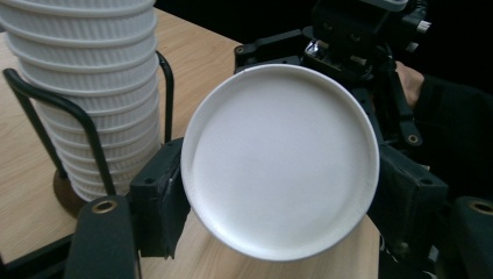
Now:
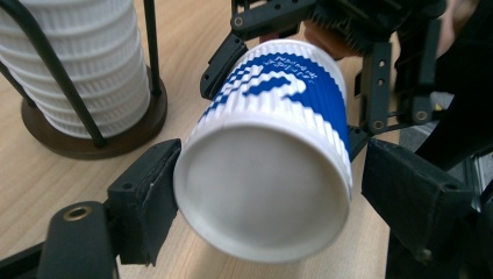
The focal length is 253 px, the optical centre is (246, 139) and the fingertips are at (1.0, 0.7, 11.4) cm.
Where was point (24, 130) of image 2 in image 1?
[53, 198]
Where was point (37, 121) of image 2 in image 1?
[65, 190]
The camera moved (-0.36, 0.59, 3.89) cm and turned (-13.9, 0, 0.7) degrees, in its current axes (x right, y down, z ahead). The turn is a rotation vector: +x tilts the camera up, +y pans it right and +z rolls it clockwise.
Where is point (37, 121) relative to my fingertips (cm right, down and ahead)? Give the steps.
Same point in image 1: (65, 190)
Lens distortion: small
With the camera's turn undone = (65, 190) rotated by (13.9, 0, -0.7) degrees = (69, 130)
Disparity in x = 69 - 37 = 32 px
Pixels from centre = 69 - 246 = -177 px
Depth = (focal length * move right - pixels from centre * move ahead) / disparity = (253 * (-0.36) - (-177) * 3.89) / 32 = (-91.08 - (-688.53)) / 32 = 597.45 / 32 = 18.7 cm
Right of the camera: about -15.6 cm
Down from the camera: about -1.4 cm
Offset = (right, down, depth) - fingertips = (-15.6, -1.4, 18.7) - (1.0, 0.7, 11.4) = (-16.6, -2.1, 7.3) cm
Would closing now pinch that exact spot? no
